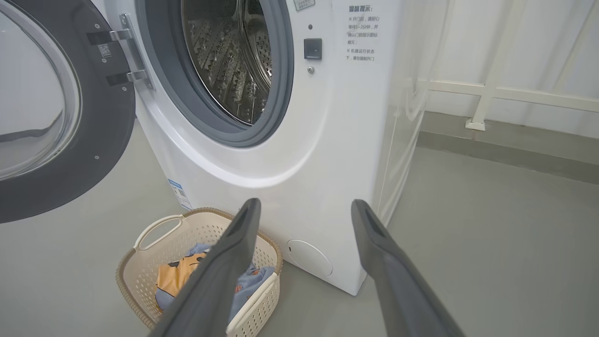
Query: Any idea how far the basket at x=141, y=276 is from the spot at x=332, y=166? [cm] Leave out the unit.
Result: 44.8
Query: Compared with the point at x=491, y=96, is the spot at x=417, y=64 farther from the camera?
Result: No.
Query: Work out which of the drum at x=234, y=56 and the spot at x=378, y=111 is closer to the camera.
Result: spot at x=378, y=111
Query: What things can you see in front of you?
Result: I can see a white front-loading washing machine with its door open, a laundry basket with clothes in it, and a white railing.
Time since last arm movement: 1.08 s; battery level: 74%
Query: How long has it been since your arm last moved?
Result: 1.08 s
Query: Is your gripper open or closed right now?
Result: It's open.
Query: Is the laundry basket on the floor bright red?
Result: No, the laundry basket is beige, not bright red.
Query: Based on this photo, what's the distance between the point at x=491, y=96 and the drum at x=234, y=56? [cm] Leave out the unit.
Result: 97.3
